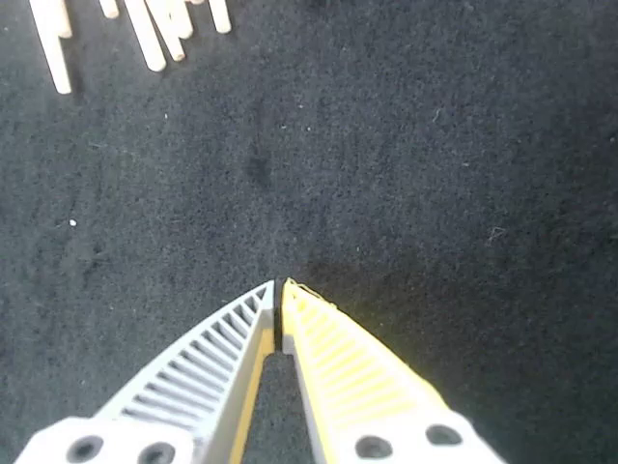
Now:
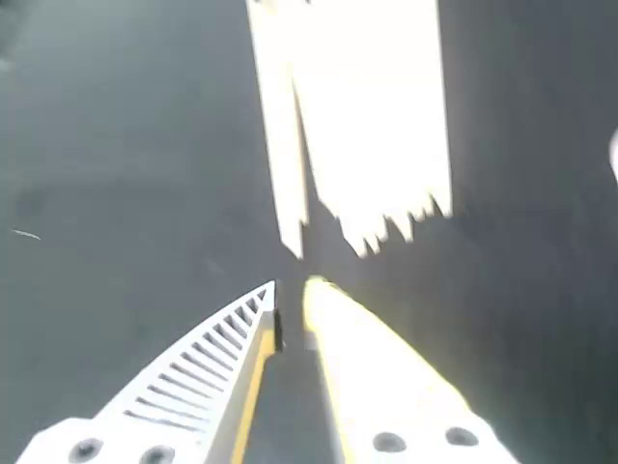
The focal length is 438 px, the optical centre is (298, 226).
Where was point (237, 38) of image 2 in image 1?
out of view
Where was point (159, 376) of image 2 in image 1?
on the gripper
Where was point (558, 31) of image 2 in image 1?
out of view
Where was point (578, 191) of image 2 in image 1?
out of view
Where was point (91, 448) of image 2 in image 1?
on the gripper
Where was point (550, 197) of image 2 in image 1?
out of view
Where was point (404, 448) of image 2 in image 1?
on the gripper
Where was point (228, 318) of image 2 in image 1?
on the gripper
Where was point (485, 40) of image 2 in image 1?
out of view
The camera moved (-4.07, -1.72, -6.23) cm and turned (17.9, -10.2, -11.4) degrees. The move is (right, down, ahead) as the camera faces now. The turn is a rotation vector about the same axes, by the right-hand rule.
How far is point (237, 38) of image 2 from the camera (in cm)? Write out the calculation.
Match in image 1: out of view, so can't triangulate
Depth ≈ 32.7 cm
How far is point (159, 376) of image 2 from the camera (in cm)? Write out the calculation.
Match in image 1: it moves with the camera, so can't triangulate
Depth ≈ 9.3 cm
